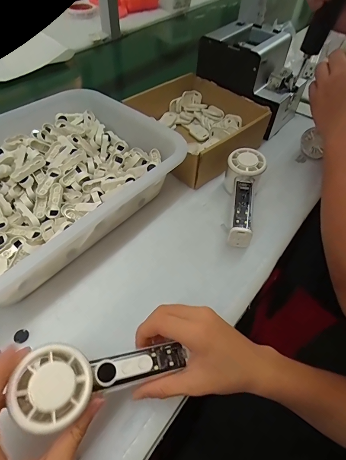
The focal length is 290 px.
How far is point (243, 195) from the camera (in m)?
0.40
